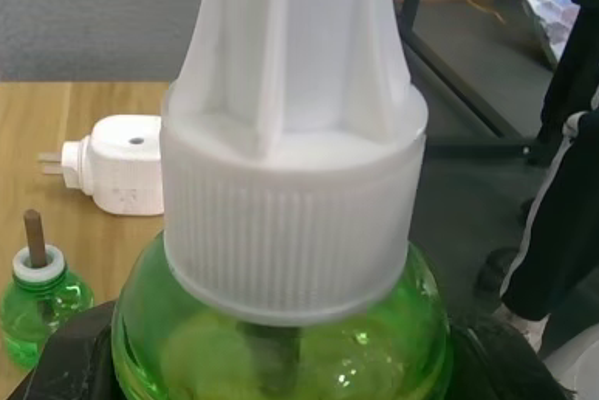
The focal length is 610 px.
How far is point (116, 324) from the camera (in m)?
0.074
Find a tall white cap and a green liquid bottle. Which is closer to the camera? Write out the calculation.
Tall white cap: at (296, 117), depth ≈ 5.6 cm
Green liquid bottle: at (41, 298), depth ≈ 24.7 cm
Depths: 5.6 < 24.7
Closer: tall white cap
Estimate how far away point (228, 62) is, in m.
0.057
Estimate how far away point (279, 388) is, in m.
0.064
